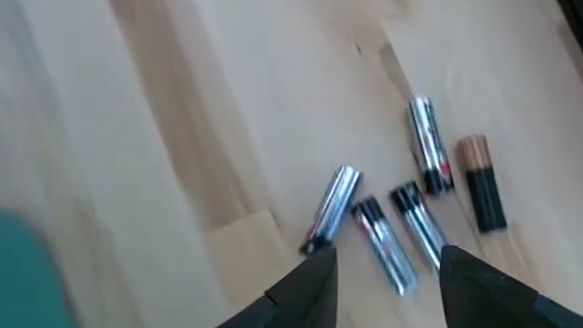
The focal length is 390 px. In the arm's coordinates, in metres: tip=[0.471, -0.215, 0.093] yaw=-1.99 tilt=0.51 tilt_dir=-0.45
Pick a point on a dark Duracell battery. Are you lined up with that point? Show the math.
Dark Duracell battery: at (472, 146)
Spot straight below the gripper: (365, 261)
Offset right in the image ≈ 0.054 m
Offset up in the image ≈ 0.057 m
Image right, in the arm's axes = (cos(yaw), sin(yaw)) = (cos(-1.99), sin(-1.99)) = (-0.407, -0.913)
Image up, in the arm's axes = (-sin(yaw), cos(yaw)) = (0.913, -0.407)
Move = offset right × image right + offset up × image up = 0.054 × (-0.407, -0.913) + 0.057 × (0.913, -0.407) = (0.030, -0.073) m
Goal = tip + move = (0.471, -0.215) + (0.030, -0.073) = (0.501, -0.288) m
Distance to move = √(0.030² + (-0.073)²) = 0.079 m
Lined up (within 0.02 m)? 0.079 ≥ 0.02, so no
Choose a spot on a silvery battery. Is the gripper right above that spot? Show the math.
Silvery battery: at (374, 227)
Spot straight below the gripper: (365, 261)
Offset right in the image ≈ 0.004 m
Offset up in the image ≈ 0.016 m
Image right, in the arm's axes = (cos(yaw), sin(yaw)) = (cos(-1.99), sin(-1.99)) = (-0.407, -0.913)
Image up, in the arm's axes = (-sin(yaw), cos(yaw)) = (0.913, -0.407)
Move = offset right × image right + offset up × image up = 0.004 × (-0.407, -0.913) + 0.016 × (0.913, -0.407) = (0.013, -0.010) m
Goal = tip + move = (0.471, -0.215) + (0.013, -0.010) = (0.484, -0.225) m
Distance to move = √(0.013² + (-0.010)²) = 0.016 m
Lined up (within 0.02 m)? 0.016 < 0.02, so yes
